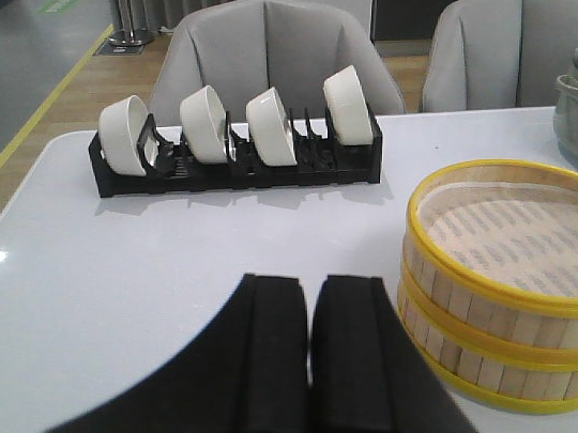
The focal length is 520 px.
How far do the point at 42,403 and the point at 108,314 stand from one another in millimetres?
110

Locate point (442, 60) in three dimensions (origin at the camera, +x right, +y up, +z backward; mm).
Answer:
(319, 325, -1071)

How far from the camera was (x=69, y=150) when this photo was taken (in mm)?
876

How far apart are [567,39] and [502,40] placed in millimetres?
138

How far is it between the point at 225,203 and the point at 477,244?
0.364 metres

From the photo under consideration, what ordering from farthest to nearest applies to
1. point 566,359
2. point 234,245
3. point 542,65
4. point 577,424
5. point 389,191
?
1. point 542,65
2. point 389,191
3. point 234,245
4. point 577,424
5. point 566,359

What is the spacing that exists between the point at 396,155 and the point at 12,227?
1.844 feet

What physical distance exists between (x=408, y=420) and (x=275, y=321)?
31mm

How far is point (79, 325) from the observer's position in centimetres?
56.2

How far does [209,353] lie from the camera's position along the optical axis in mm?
84

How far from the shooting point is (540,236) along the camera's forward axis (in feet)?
1.667

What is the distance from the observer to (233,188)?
2.516ft

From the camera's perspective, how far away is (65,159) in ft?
2.797

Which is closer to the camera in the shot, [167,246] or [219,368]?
[219,368]

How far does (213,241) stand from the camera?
2.206ft

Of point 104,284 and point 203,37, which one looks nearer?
point 104,284

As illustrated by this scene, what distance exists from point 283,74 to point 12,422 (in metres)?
0.803

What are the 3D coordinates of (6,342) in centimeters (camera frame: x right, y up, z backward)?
(-28.1, -12.5, -54.6)

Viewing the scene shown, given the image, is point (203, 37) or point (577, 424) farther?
point (203, 37)

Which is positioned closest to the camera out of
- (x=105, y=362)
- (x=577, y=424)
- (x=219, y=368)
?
(x=219, y=368)

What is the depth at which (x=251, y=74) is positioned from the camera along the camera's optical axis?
1.057 metres

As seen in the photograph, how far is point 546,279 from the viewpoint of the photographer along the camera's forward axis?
458 mm

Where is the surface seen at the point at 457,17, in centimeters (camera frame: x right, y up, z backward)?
(35.6, 42.0, -108.4)
